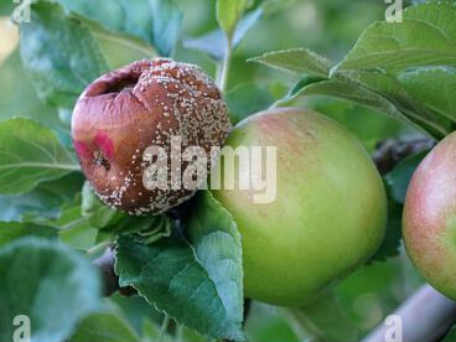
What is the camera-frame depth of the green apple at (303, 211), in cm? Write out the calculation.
Edge pixels: (296, 107), (296, 307)
True span across the line of sight ≈ 7.6 cm
Span in the image = 307 - 107 = 200 px
Focal length ≈ 1340 px
Distance from the camera = focal length * true span / span in the image = 1340 * 7.6 / 200 = 50.9 cm
